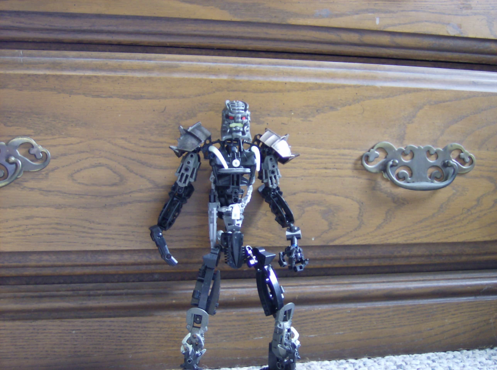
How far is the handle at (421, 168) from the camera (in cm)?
83.0
